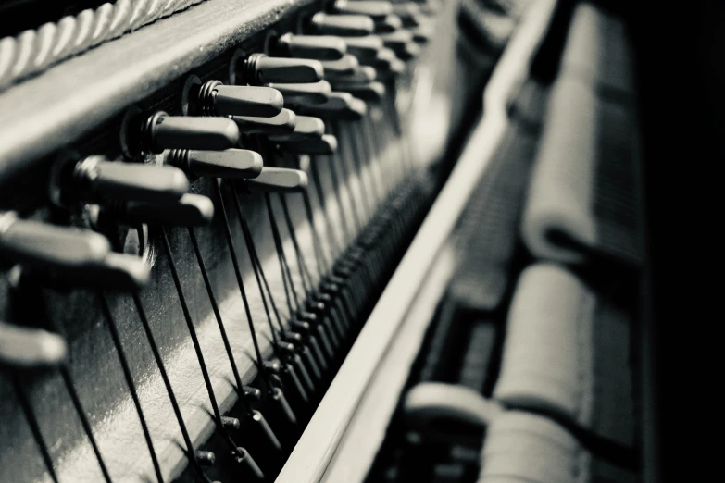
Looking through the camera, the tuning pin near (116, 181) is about twenty-three centimetres away.
